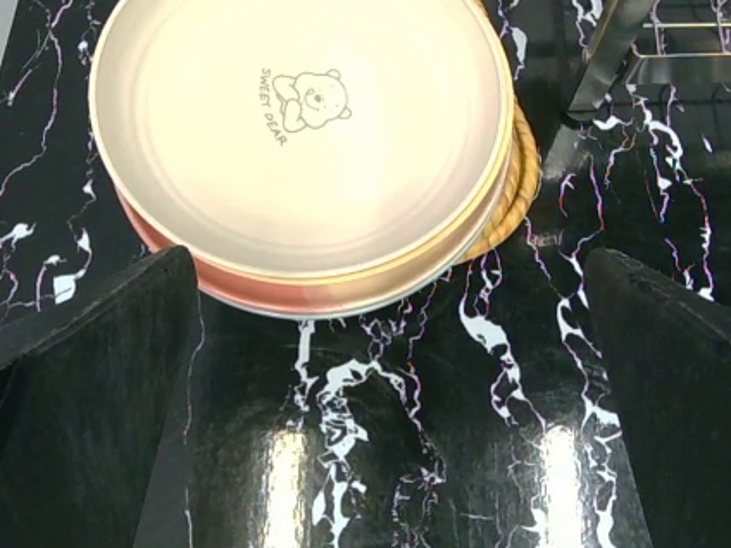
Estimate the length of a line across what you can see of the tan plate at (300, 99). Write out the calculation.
Real size ~ 19.7 cm
Edge pixels: (90, 99), (511, 99)
Apparent size = 511 - 90 = 421 px
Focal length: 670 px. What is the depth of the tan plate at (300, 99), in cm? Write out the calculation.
Depth = focal length * real size / apparent size = 670 * 19.7 / 421 = 31.4 cm
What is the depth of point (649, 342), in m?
0.117
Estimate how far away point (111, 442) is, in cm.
10.7
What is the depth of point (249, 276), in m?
0.290
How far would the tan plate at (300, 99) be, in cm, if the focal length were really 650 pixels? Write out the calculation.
Depth = focal length * real size / apparent size = 650 * 19.7 / 421 = 30.4 cm
